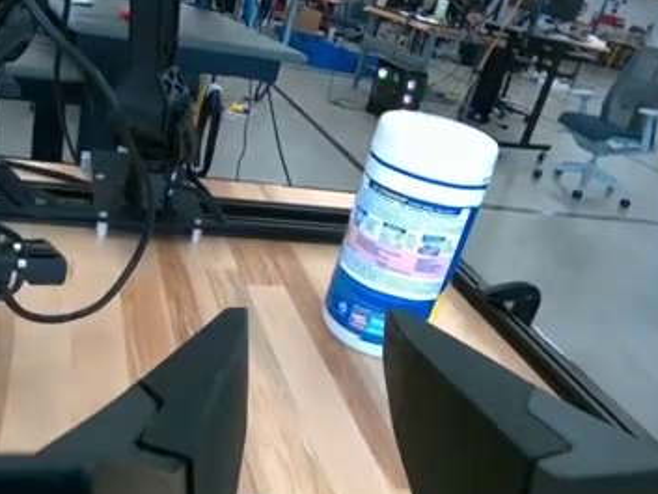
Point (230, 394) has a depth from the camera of 8cm.
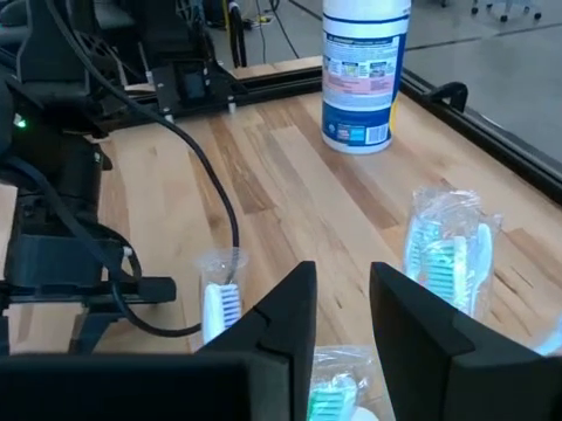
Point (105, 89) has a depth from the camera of 33cm.
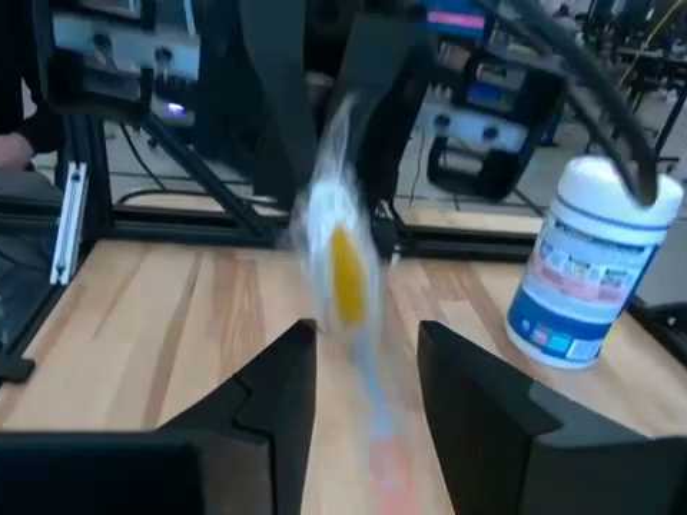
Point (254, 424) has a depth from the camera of 6cm.
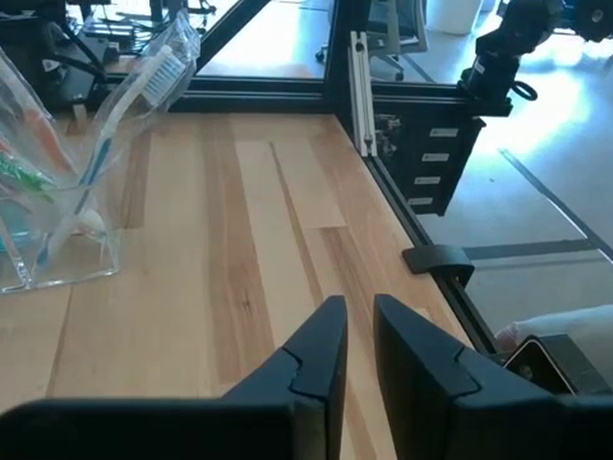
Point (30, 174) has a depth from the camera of 26cm.
